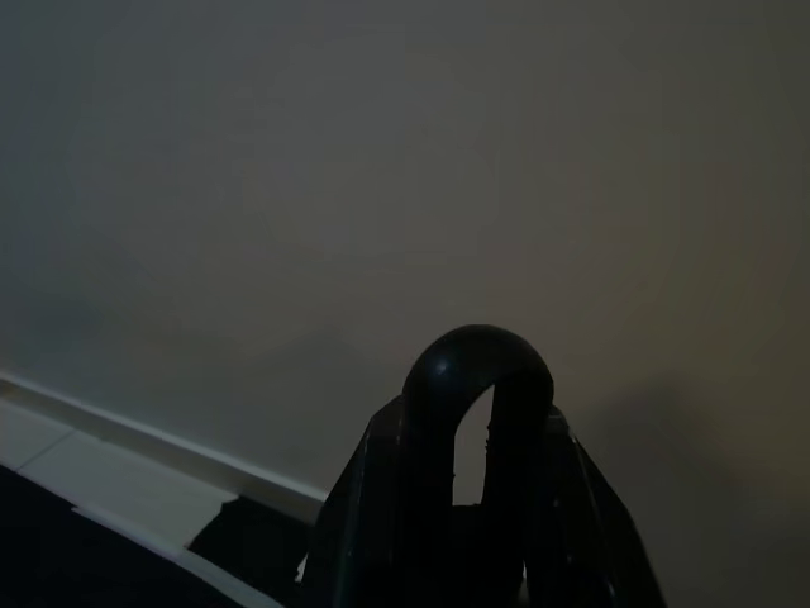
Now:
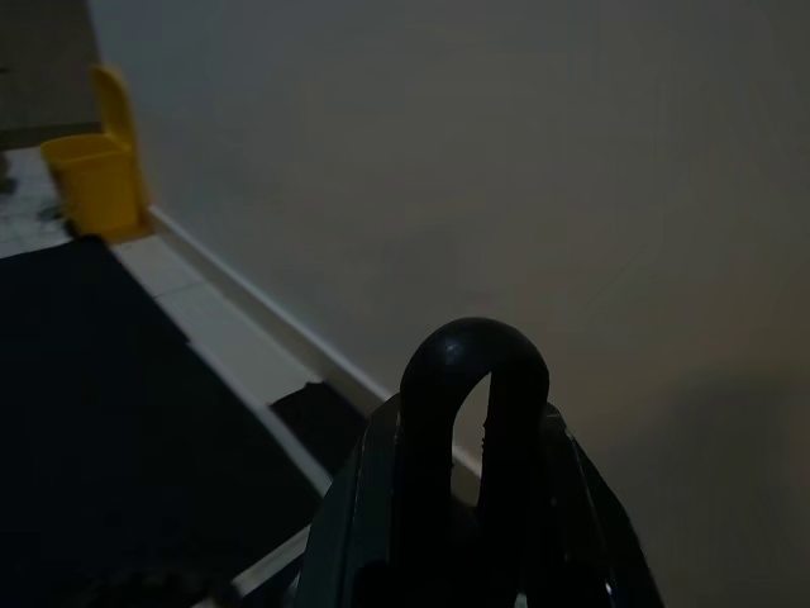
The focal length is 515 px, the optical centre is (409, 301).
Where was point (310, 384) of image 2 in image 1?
[226, 504]
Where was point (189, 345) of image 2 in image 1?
[76, 510]
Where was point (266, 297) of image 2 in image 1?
[151, 428]
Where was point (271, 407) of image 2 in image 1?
[190, 548]
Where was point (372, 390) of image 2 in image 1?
[294, 491]
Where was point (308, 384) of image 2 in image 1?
[224, 505]
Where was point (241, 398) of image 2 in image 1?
[153, 550]
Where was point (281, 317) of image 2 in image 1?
[174, 444]
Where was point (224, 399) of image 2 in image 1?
[134, 559]
